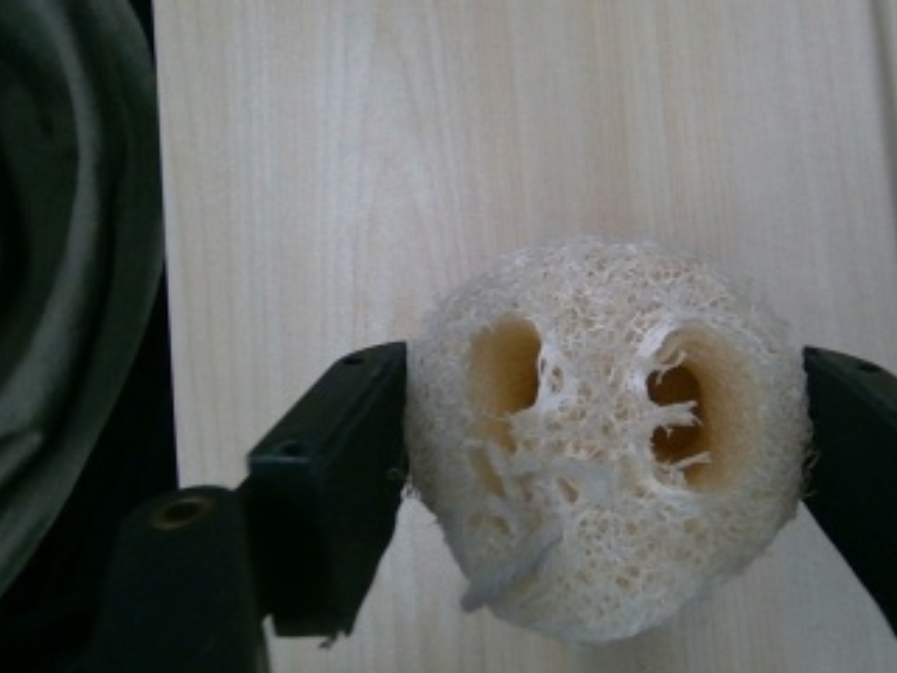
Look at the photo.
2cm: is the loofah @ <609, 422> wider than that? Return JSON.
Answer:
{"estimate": true}
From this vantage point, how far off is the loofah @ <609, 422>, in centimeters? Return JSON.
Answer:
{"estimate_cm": 8.2}
